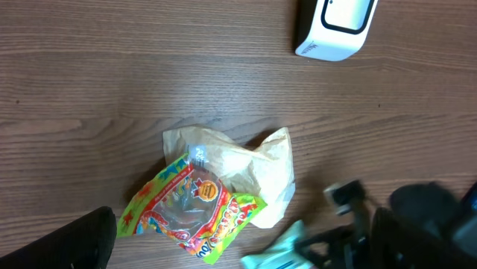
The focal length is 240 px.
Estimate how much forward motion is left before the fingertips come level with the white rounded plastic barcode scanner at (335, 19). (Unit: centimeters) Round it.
Around 29 cm.
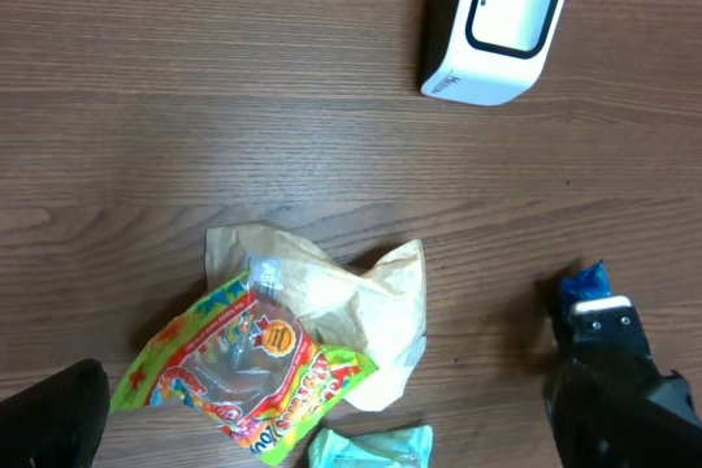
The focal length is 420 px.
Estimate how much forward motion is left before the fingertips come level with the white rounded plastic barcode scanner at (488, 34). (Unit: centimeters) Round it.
Around 29 cm.
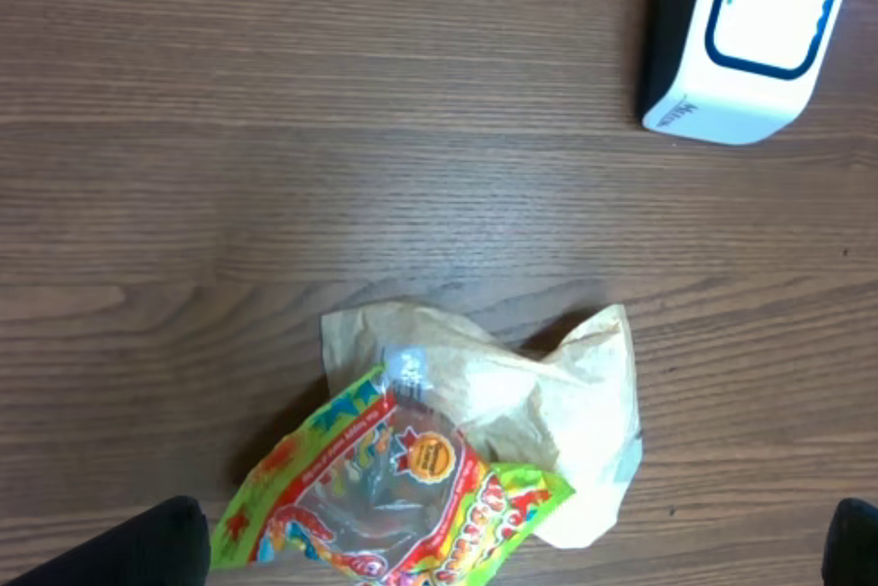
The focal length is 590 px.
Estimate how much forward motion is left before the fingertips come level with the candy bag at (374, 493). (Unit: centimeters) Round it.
Around 15 cm.
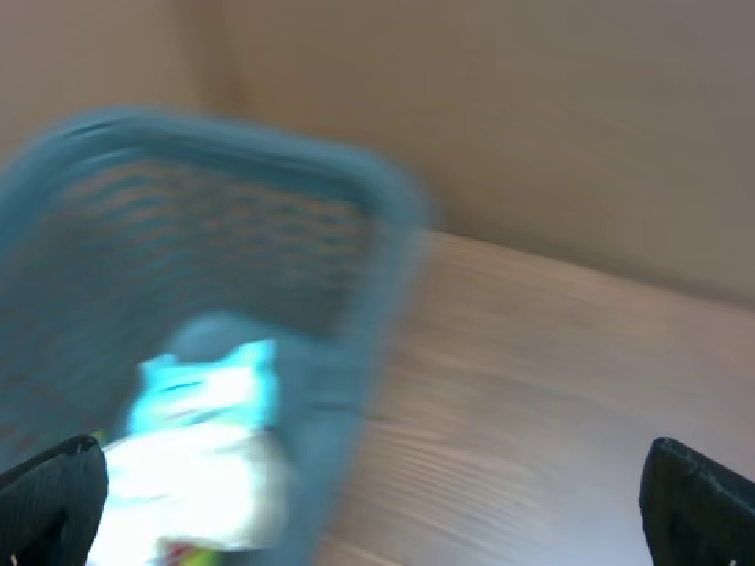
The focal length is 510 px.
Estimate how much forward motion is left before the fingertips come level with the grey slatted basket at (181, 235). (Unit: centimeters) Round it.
Around 38 cm.
